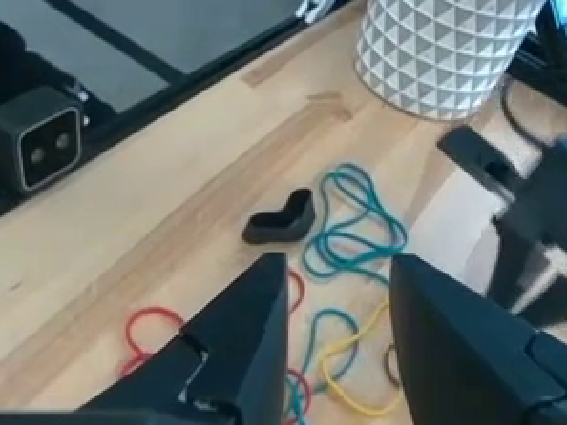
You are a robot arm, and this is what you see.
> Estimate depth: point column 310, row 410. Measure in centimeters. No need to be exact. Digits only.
32
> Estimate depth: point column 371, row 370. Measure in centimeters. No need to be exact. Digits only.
35
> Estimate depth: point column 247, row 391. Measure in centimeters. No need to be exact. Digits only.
6
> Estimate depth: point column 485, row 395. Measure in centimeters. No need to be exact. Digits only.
7
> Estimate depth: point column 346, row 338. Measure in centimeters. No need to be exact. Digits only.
36
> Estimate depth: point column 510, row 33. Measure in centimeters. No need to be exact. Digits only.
47
